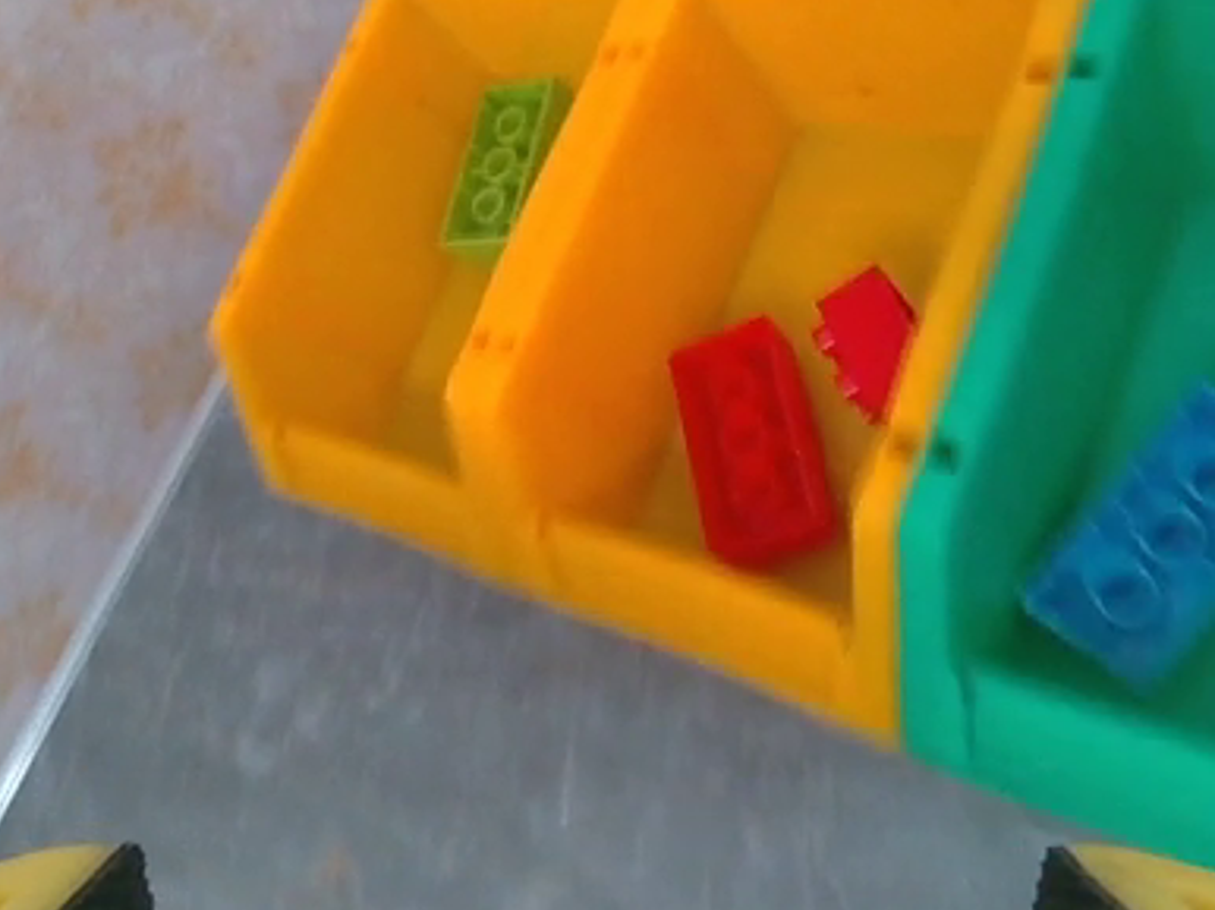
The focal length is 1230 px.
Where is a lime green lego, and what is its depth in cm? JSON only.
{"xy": [520, 118], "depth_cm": 43.1}
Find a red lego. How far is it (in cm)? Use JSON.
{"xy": [750, 432], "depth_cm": 33.7}
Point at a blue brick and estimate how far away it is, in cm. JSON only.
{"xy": [1156, 562], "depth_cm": 26.6}
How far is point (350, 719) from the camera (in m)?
0.410
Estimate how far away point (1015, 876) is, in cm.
28.4
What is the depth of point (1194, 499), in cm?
26.7
